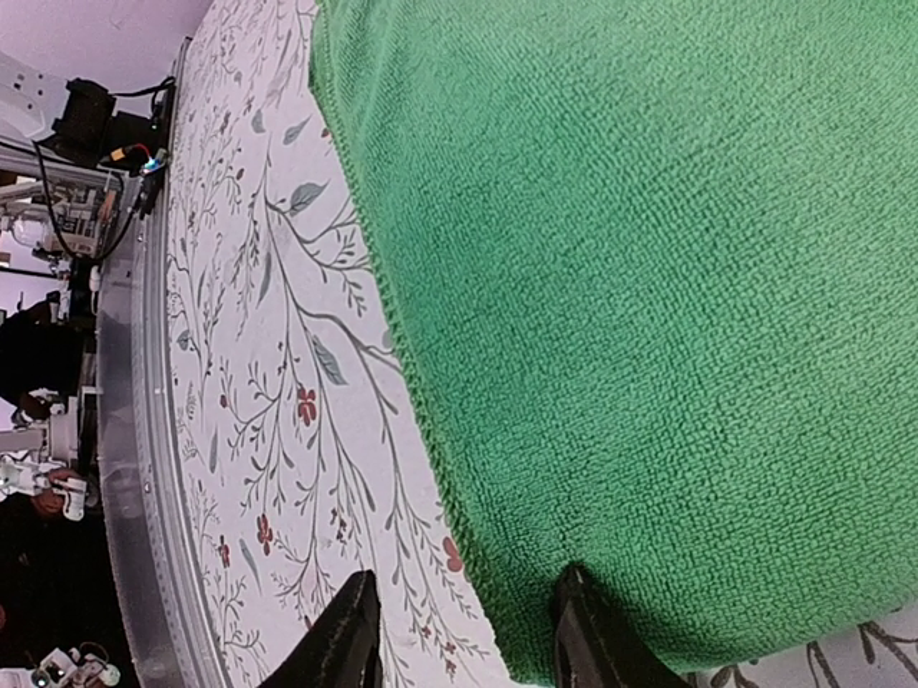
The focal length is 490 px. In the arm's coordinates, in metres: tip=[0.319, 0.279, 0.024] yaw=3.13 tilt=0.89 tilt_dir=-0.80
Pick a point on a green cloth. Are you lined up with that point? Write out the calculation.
Green cloth: pixel (639, 208)
Spot straight below the gripper: (489, 581)
Gap right in the image ≈ 0.039 m
Gap up in the image ≈ 0.072 m
Image right, in the arm's axes = (cos(yaw), sin(yaw)) = (cos(3.13), sin(3.13)) = (-1.000, 0.012)
Image up, in the arm's axes = (-sin(yaw), cos(yaw)) = (-0.012, -1.000)
Move = gap right × image right + gap up × image up = 0.039 × (-1.000, 0.012) + 0.072 × (-0.012, -1.000) = (-0.040, -0.072) m
Target = tip + move = (0.319, 0.279) + (-0.040, -0.072) = (0.279, 0.207) m
Length of the move = √((-0.040)² + (-0.072)²) = 0.082 m
Lined up (within 0.02 m)? 0.082 ≥ 0.02, so no
